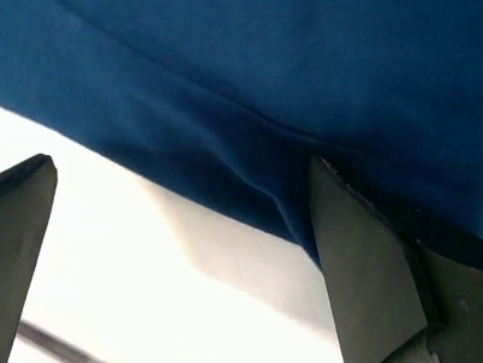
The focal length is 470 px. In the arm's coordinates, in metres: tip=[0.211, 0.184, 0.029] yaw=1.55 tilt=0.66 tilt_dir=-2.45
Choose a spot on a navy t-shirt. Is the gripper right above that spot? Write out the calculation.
Navy t-shirt: pixel (222, 0)
Going straight down, the gripper lands at: (198, 152)
Error right in the picture ~ 0.007 m
Error up in the picture ~ 0.051 m
Picture right, in the arm's axes = (cos(yaw), sin(yaw)) = (cos(1.55), sin(1.55)) = (0.021, 1.000)
Picture up, in the arm's axes = (-sin(yaw), cos(yaw)) = (-1.000, 0.021)
Move = error right * picture right + error up * picture up = 0.007 * (0.021, 1.000) + 0.051 * (-1.000, 0.021) = (-0.051, 0.008) m
Target = tip + move = (0.211, 0.184) + (-0.051, 0.008) = (0.160, 0.192) m
Length of the move = sqrt((-0.051)**2 + 0.008**2) = 0.052 m
Lined up (within 0.02 m)? 0.052 >= 0.02, so no
